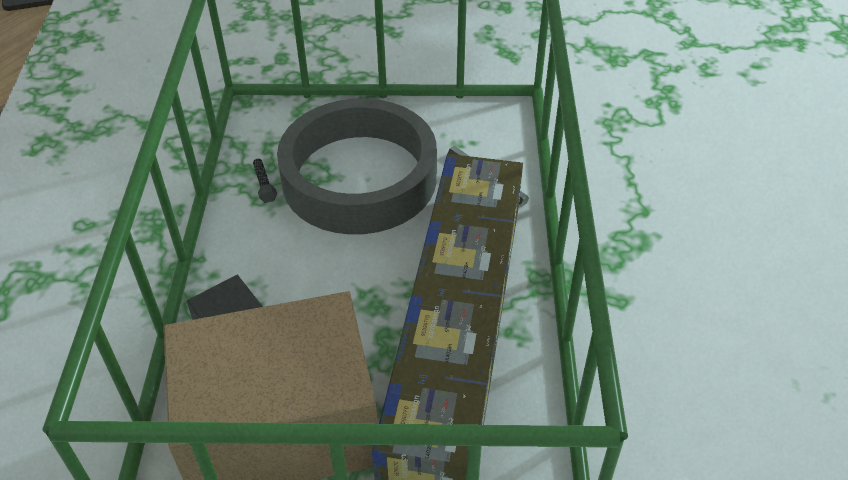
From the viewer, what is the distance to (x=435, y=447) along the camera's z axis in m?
0.374

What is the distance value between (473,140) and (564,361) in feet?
0.587

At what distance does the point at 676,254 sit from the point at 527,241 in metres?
0.083

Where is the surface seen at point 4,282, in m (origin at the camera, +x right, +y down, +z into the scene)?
(-0.230, 0.023, 0.485)

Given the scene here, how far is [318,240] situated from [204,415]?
6.27 inches

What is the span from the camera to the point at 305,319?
399mm

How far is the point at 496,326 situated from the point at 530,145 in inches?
6.92

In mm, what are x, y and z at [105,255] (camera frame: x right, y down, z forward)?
(-135, 7, 375)

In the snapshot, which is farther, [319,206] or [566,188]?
[319,206]

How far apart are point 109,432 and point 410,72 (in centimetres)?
36.1

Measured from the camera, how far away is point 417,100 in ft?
1.934

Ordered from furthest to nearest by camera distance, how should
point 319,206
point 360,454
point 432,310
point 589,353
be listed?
1. point 319,206
2. point 432,310
3. point 360,454
4. point 589,353

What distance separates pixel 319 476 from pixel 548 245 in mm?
181

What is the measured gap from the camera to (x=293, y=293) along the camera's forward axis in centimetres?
47.8

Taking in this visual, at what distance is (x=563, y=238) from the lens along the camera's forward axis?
464 millimetres

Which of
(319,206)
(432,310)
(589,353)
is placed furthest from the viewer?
(319,206)

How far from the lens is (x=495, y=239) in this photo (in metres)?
0.454

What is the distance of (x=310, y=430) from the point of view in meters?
0.317

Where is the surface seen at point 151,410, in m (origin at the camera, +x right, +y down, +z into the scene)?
(-0.130, 0.081, 0.422)

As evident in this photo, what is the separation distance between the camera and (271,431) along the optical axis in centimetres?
31.8

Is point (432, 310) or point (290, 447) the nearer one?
point (290, 447)

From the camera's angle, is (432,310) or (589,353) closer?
(589,353)

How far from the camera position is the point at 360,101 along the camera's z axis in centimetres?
55.1
